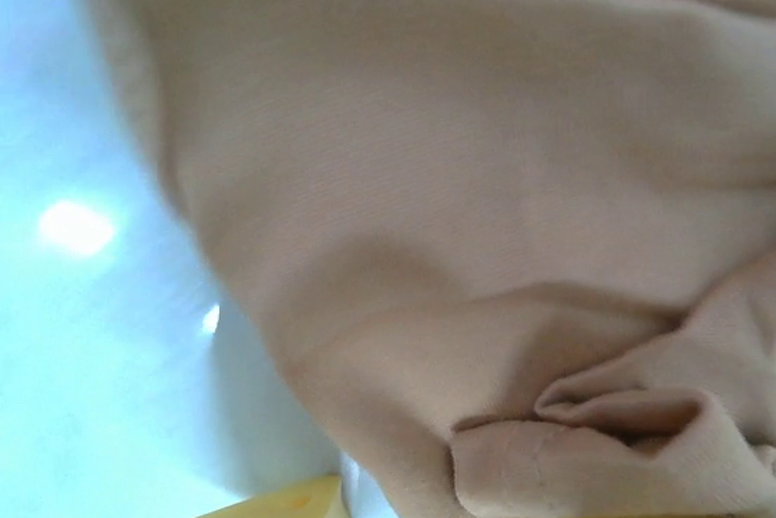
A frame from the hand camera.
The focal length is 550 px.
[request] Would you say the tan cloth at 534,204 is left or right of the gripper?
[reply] right
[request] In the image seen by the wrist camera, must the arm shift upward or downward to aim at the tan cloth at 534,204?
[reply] up
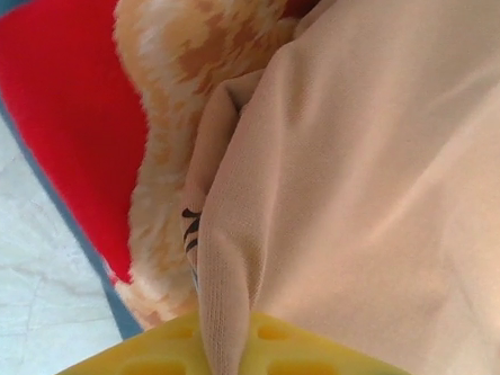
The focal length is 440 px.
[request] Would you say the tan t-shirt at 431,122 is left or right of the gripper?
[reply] right
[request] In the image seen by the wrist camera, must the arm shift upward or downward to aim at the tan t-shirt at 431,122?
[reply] up
